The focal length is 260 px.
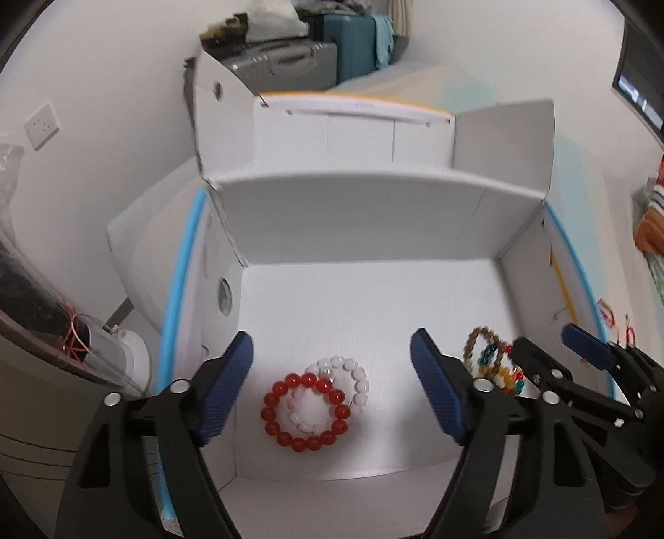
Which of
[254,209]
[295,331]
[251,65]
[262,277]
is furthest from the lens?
[251,65]

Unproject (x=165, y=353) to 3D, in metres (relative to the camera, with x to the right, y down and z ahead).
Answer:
(-0.088, 0.044, 0.111)

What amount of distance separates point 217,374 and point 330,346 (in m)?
0.17

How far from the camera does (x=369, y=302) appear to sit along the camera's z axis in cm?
26.1

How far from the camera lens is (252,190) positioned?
0.19 metres

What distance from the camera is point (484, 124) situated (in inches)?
11.55

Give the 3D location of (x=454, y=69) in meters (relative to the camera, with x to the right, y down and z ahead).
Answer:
(0.553, -0.904, 0.806)

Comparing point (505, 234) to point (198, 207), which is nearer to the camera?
point (198, 207)

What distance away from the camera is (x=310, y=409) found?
200 mm

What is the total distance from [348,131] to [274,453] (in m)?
0.43

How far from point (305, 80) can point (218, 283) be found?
71.2 centimetres

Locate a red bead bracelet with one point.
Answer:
(306,411)

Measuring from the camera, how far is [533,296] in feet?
0.76

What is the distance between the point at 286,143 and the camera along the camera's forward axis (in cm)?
36.7

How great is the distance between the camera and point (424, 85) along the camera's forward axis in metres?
0.70

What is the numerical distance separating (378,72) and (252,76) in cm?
52.4

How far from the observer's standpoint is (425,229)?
242mm

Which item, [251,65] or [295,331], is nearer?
[295,331]
